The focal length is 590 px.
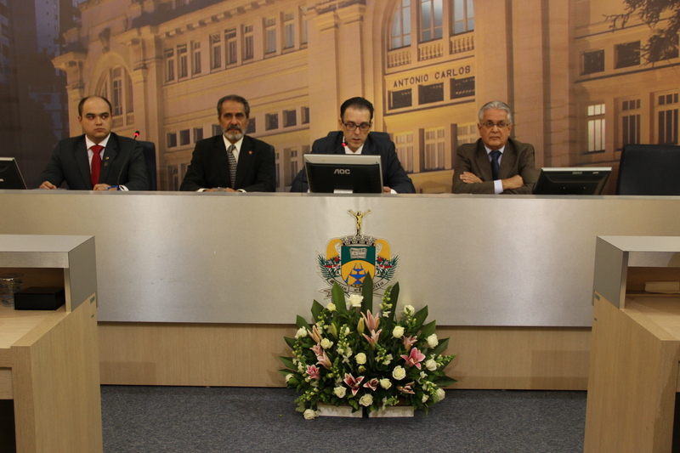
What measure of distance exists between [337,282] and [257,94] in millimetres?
3222

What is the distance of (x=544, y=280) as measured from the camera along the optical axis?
6.70 ft

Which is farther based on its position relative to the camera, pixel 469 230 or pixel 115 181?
pixel 115 181

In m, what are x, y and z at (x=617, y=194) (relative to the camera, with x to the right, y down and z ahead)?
(1.72, -0.20, 3.66)

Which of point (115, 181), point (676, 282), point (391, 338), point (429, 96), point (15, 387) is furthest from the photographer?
point (429, 96)

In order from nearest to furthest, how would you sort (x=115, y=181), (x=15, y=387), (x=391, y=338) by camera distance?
(x=15, y=387), (x=391, y=338), (x=115, y=181)

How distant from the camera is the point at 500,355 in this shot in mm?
2146

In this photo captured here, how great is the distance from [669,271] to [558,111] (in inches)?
122

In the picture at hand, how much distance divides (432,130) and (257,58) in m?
1.57

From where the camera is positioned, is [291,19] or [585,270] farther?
[291,19]

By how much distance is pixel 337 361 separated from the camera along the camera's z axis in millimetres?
1952

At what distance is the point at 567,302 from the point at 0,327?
67.5 inches

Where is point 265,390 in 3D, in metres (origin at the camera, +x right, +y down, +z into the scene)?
(-0.28, 0.61, 2.20)

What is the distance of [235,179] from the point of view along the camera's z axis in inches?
143

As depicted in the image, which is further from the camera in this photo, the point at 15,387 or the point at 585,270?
the point at 585,270

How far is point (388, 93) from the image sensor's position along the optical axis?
474cm

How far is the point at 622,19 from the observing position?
4316mm

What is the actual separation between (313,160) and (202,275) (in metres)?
0.64

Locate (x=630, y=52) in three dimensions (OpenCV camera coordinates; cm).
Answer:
(212, -127, 431)

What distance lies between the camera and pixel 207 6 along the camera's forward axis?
491cm

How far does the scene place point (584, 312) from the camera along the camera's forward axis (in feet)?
6.75

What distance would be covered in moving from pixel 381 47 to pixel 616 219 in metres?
3.10

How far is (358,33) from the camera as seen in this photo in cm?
470
